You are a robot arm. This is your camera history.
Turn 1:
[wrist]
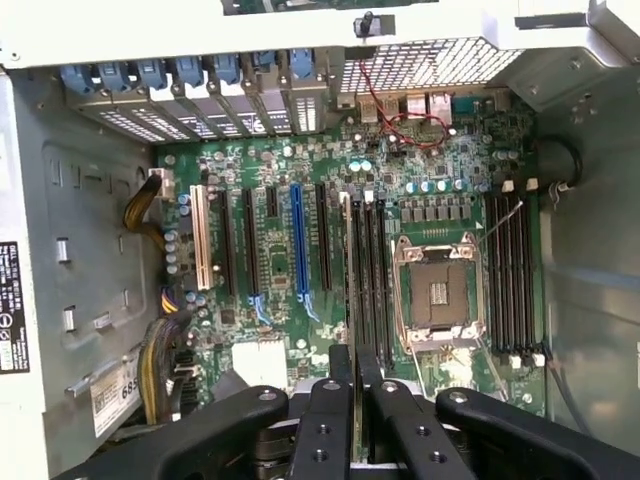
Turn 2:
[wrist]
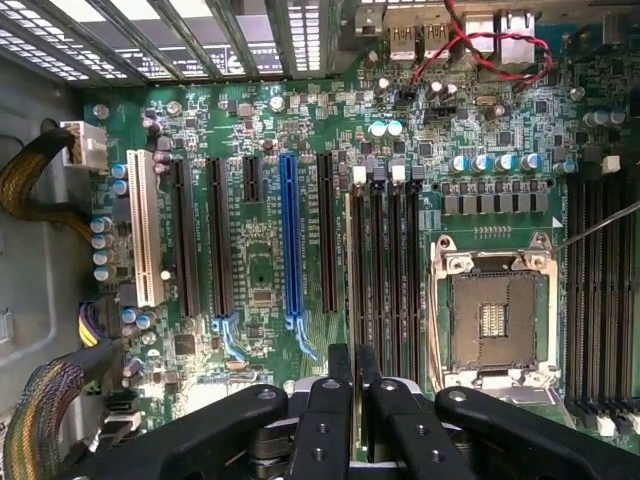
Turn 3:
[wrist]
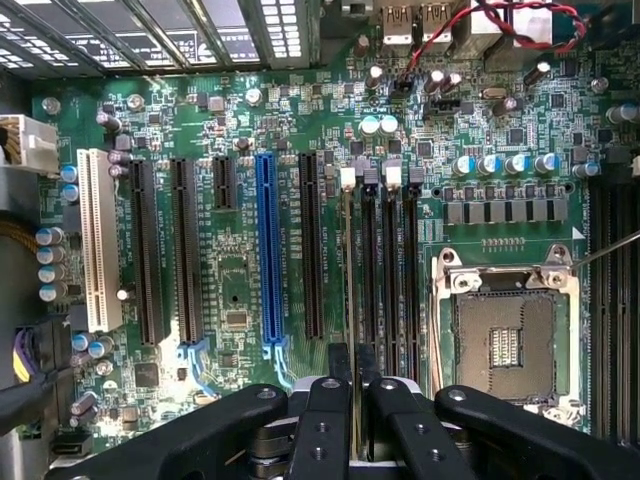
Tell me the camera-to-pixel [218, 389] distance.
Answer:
I'd say 0.198 m.
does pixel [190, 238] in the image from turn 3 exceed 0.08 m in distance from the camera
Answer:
Yes
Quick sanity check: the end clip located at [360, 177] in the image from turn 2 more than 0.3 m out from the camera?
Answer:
No
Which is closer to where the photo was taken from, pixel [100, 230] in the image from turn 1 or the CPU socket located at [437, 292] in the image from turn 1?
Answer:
Going with pixel [100, 230] in the image from turn 1.
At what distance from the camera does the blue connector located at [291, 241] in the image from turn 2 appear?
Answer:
0.217 m from the camera.
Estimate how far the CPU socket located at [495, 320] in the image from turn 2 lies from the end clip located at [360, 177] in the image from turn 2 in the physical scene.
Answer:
Best guess: 0.116 m.
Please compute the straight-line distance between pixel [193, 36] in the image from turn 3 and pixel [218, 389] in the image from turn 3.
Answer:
They're about 0.176 m apart.
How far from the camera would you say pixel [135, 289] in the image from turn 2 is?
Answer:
0.221 m.
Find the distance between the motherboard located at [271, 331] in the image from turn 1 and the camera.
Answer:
Somewhere near 0.336 m.
